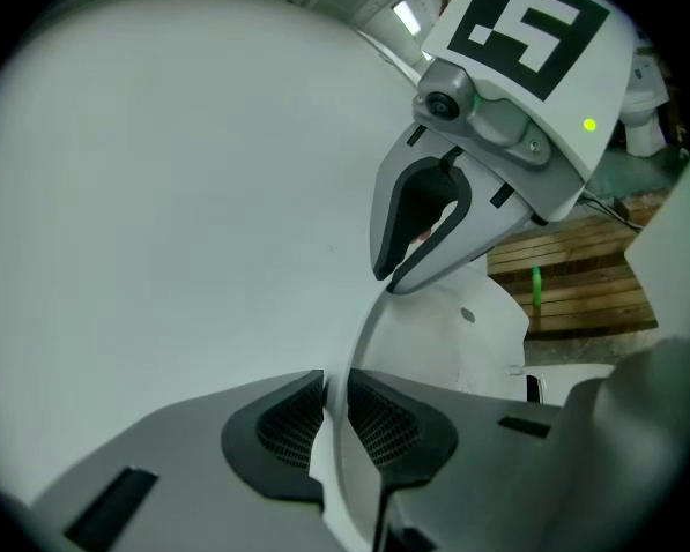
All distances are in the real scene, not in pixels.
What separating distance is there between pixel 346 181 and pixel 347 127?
0.530 feet

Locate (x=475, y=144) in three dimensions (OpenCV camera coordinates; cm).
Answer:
(6.7, -6.7, 6.6)

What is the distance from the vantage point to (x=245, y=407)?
50mm

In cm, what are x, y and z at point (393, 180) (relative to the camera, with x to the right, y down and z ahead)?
(3.3, -6.5, 11.0)

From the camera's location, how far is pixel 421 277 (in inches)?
4.18

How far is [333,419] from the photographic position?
0.302 feet

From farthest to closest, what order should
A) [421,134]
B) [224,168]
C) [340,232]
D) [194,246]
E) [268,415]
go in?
[340,232] → [224,168] → [194,246] → [421,134] → [268,415]

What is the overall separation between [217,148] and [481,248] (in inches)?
10.77

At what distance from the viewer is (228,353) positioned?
0.139 metres

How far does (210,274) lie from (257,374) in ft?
0.362

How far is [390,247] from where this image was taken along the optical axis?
0.413 feet

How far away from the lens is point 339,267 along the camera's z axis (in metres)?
0.234

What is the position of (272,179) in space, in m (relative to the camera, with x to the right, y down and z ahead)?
(-0.090, -0.122, 0.194)

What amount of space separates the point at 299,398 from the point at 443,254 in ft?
0.351

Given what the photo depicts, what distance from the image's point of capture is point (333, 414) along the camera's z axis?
0.093 m

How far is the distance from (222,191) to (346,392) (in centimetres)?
22.1

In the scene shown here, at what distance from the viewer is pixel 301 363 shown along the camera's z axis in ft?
0.589

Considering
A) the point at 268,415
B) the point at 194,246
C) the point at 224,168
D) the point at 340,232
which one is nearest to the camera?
the point at 268,415

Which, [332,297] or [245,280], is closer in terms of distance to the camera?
[245,280]

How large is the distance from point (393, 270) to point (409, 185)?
0.064 metres

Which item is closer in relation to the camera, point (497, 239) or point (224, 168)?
point (497, 239)

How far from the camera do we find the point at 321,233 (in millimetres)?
226
